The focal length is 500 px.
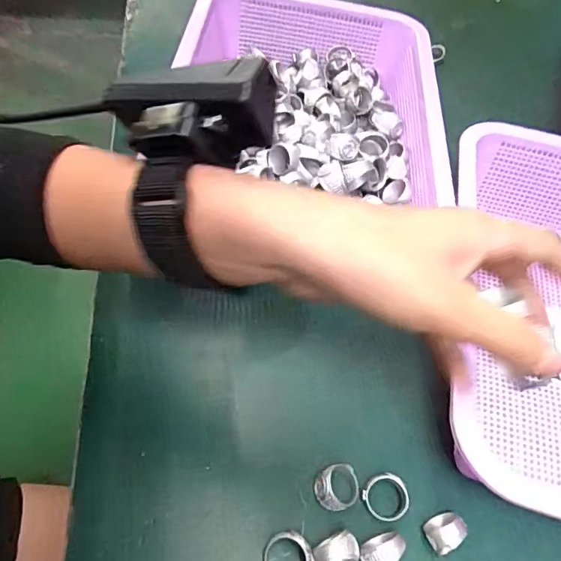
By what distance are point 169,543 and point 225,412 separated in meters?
0.085

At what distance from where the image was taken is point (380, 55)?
512 millimetres

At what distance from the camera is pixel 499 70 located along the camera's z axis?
0.679 m

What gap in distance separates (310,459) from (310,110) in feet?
0.980

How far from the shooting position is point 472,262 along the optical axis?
18.2cm

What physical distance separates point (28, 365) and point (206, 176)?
37.45 inches

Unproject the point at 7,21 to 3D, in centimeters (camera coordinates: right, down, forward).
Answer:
(-85.2, -80.7, 155.4)

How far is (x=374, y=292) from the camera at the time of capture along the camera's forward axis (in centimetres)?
17.0

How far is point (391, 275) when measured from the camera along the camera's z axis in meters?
0.167

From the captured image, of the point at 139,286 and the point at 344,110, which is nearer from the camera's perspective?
the point at 139,286

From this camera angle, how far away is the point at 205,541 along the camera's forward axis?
0.951 feet

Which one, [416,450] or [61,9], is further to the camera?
[61,9]

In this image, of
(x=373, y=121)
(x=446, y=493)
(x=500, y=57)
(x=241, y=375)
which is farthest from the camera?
(x=500, y=57)

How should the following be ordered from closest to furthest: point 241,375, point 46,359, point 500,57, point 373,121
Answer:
point 241,375 < point 373,121 < point 500,57 < point 46,359

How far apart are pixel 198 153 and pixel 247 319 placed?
7.39 inches

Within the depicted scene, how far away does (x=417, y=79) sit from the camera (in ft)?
1.652

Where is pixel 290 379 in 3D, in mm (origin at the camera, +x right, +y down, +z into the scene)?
(7, 70, 356)

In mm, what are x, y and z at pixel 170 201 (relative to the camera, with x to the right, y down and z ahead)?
(-44, -31, 198)

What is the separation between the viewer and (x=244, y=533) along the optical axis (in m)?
0.295

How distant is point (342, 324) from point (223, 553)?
6.64 inches

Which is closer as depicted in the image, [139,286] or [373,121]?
[139,286]

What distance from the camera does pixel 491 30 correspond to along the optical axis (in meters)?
0.692

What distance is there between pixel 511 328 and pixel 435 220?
4.6 centimetres
